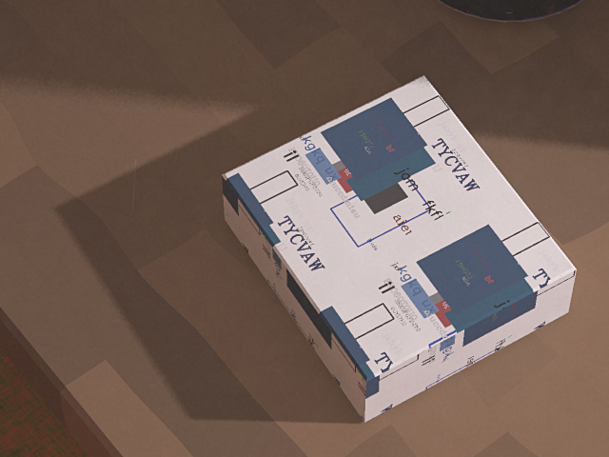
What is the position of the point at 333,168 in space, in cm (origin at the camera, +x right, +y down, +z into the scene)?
(0.9, -1.8, 64.4)

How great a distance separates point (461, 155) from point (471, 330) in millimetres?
59

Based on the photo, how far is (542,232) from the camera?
24.83 inches

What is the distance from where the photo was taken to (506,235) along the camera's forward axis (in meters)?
0.630

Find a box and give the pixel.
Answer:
(397, 246)

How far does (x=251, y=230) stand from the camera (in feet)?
2.106

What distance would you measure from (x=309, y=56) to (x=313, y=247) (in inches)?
3.74

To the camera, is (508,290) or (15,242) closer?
(508,290)

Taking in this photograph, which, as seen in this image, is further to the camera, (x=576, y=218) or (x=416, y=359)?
(x=576, y=218)

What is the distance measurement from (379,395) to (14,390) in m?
0.750

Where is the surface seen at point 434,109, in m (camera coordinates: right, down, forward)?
(0.040, -0.037, 0.655)

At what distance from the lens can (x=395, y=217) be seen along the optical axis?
2.080 ft

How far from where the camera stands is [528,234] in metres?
0.630

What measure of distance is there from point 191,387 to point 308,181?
0.071 metres

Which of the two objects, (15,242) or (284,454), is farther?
(15,242)

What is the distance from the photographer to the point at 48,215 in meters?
0.667

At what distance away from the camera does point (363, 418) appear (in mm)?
625

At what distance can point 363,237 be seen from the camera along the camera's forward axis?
24.81 inches
